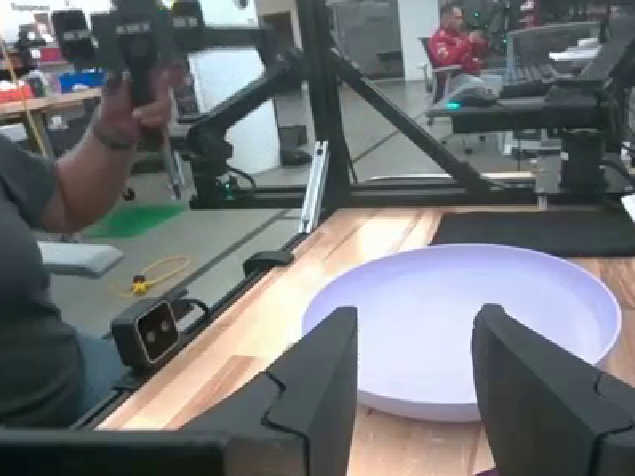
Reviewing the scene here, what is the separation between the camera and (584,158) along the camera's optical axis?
655mm

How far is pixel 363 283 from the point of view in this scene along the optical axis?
50.9 centimetres

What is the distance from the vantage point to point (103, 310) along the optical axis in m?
2.433

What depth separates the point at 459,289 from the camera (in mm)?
503

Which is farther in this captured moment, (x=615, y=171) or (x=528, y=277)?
(x=615, y=171)

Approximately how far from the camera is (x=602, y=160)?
2.136ft

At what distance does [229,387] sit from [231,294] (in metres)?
0.169

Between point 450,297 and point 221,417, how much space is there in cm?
45.5

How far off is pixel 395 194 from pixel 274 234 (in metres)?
0.191

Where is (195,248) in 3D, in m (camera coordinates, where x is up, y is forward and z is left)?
(-0.056, 2.906, 0.649)

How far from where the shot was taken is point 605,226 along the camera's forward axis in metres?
0.579

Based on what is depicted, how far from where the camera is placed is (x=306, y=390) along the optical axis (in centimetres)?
7.0

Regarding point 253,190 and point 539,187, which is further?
point 253,190

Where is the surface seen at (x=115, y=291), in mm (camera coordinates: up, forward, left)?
(-260, 2631, 969)

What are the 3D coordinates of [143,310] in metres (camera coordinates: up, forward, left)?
(-0.061, 0.451, 0.144)

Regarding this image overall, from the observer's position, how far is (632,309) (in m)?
0.423

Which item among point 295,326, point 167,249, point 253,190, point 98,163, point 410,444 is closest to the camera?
point 410,444

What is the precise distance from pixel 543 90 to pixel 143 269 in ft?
7.893

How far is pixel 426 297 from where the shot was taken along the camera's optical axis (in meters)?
0.505

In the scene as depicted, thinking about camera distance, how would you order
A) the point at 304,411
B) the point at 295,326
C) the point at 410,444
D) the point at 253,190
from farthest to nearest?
1. the point at 253,190
2. the point at 295,326
3. the point at 410,444
4. the point at 304,411

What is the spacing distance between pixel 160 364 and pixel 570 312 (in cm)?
35.0

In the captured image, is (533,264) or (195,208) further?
(195,208)

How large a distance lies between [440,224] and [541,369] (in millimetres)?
615
